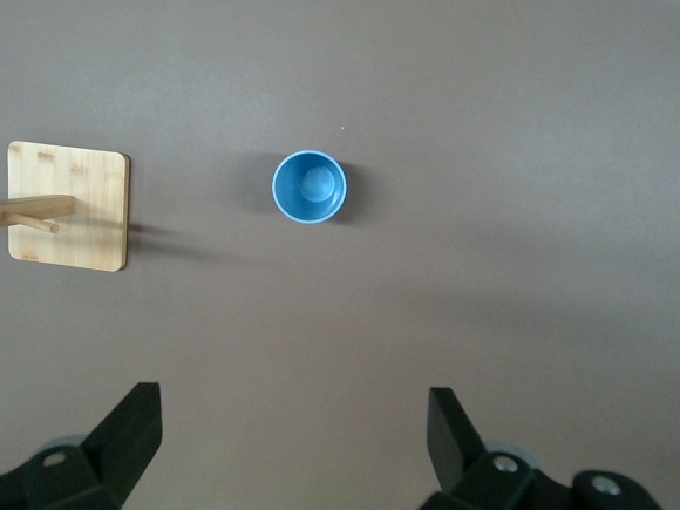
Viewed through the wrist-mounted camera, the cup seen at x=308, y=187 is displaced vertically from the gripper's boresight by 9.4 cm up.
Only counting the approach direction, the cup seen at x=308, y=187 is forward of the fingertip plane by 43.6 cm.
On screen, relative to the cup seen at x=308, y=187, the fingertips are lower.
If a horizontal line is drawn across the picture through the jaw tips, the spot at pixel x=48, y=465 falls below it.
